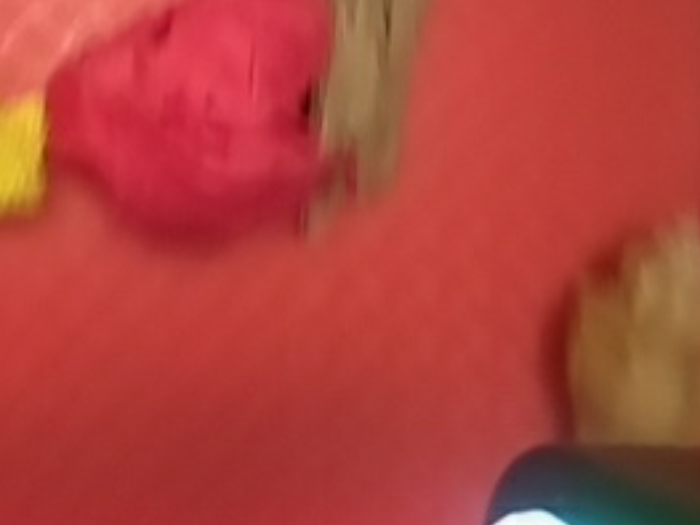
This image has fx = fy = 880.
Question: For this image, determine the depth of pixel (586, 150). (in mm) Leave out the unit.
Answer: 202

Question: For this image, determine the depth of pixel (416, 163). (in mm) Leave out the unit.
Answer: 192

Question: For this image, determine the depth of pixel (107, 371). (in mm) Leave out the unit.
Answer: 178

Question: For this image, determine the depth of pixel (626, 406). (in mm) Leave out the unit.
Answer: 190

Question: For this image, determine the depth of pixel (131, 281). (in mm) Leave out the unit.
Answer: 177

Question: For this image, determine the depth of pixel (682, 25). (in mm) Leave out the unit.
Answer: 206

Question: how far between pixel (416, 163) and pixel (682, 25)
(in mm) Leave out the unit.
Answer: 66

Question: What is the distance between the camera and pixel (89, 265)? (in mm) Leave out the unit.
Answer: 174

